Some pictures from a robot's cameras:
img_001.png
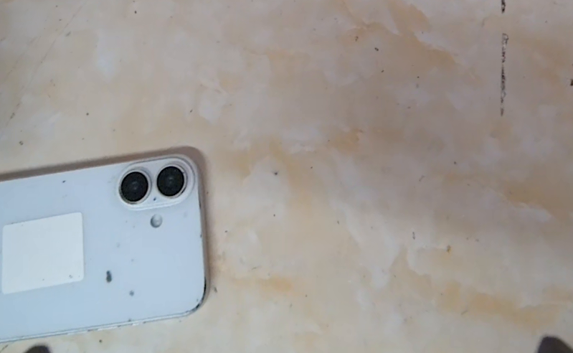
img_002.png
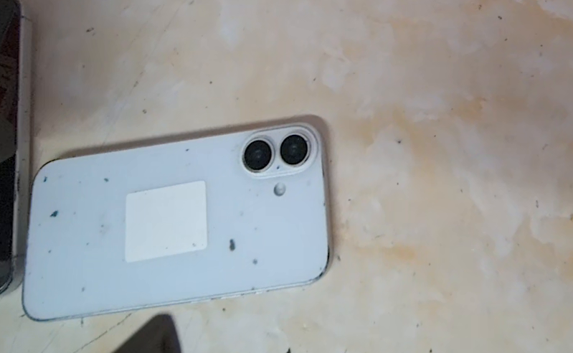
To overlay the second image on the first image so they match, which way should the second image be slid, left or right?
left
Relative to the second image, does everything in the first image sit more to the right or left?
left
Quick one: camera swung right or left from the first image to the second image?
left
